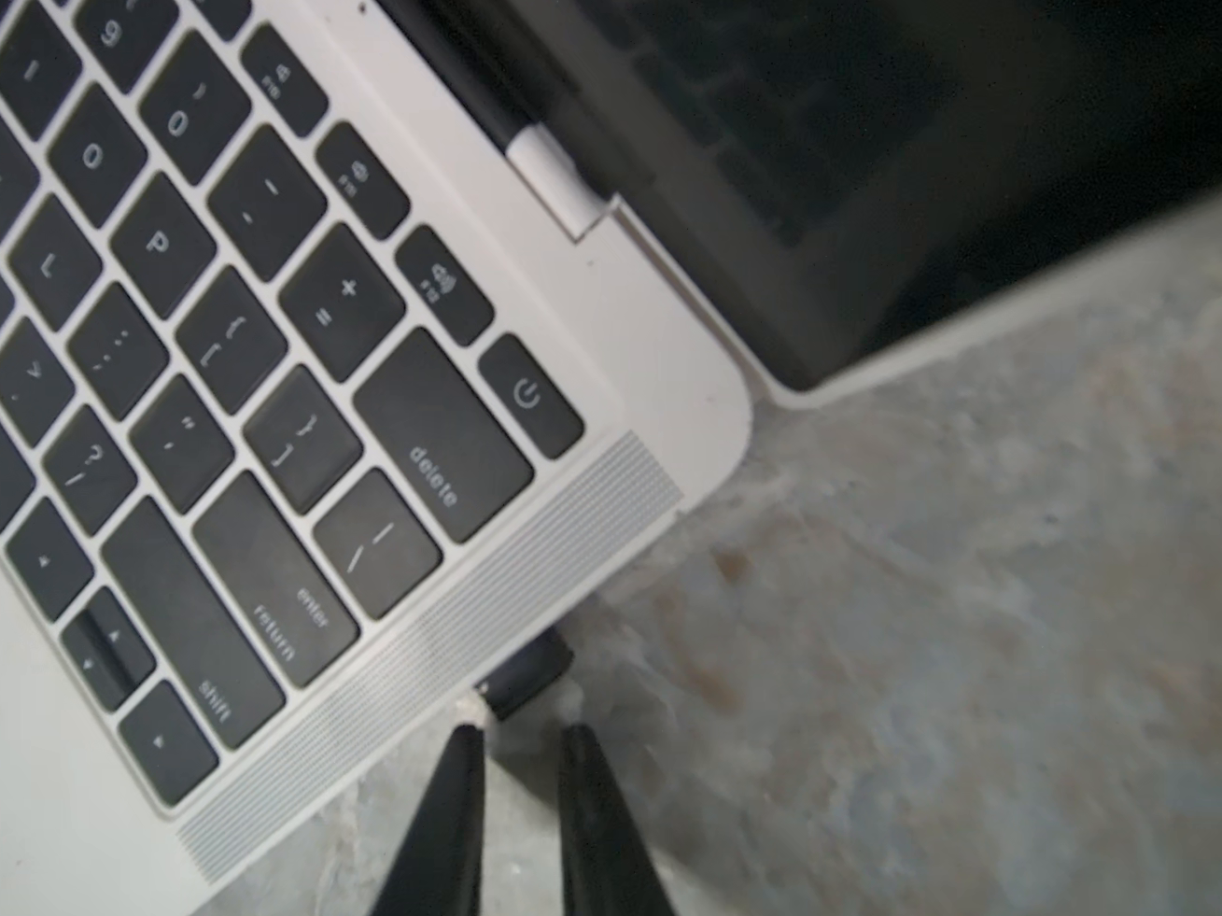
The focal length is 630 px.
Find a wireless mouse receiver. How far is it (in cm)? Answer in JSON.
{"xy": [524, 667], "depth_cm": 9.6}
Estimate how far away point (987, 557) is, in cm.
8.1
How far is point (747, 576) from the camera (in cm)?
8.9
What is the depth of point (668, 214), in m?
0.083
